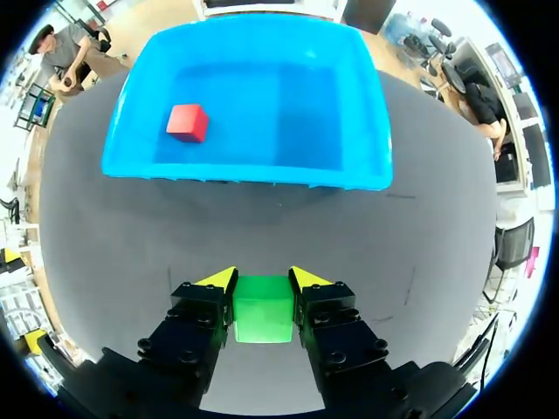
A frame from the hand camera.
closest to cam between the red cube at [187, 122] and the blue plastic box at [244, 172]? the blue plastic box
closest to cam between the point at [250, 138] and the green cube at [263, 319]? the green cube at [263, 319]
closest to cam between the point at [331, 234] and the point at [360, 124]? the point at [360, 124]
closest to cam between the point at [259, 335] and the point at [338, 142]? the point at [259, 335]
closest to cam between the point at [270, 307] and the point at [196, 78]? the point at [270, 307]
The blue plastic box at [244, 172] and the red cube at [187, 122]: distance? 3.6 inches
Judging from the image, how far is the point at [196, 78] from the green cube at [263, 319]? 9.8 inches
